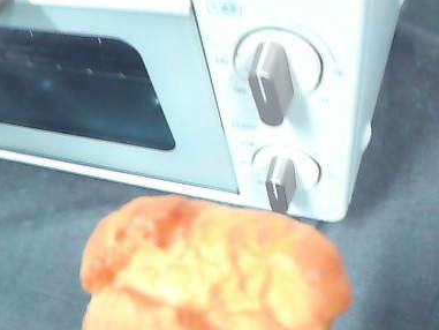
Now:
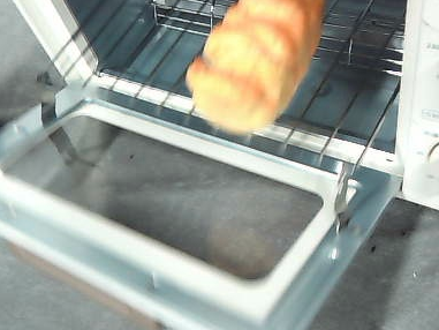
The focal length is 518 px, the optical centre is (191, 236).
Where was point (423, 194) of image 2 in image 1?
[259, 199]
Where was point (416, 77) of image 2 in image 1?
[218, 91]
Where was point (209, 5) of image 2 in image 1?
hidden
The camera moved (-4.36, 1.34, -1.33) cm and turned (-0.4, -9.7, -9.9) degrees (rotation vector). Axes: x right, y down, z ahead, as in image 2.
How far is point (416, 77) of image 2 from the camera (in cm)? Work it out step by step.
Same point in image 1: (218, 91)
Lens distortion: small
With the camera's turn undone = (218, 91) rotated by (0.4, 9.7, 9.9) degrees = (333, 98)
Shift in x = 333 − 416 = -83 px
Pixels from centre = 333 − 191 = 142 px
Depth = (focal length × move right − pixels from centre × move ahead) ÷ shift = (518 × (-4.36) − 142 × (-1.33)) ÷ (-83) = (-2258.48 − (-188.86)) ÷ (-83) = -2069.62 ÷ (-83) = 24.9 cm
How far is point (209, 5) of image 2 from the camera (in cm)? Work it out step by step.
Same point in image 1: hidden, so can't triangulate
Depth by eye ≈ 45.8 cm
